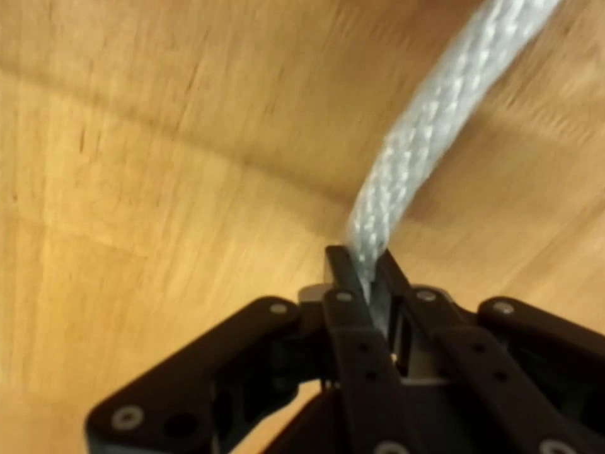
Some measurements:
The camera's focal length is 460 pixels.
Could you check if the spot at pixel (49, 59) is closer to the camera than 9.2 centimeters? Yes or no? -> No
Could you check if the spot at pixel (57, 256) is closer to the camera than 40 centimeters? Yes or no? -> Yes
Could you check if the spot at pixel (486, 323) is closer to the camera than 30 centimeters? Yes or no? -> Yes
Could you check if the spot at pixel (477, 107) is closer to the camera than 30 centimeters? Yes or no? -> Yes
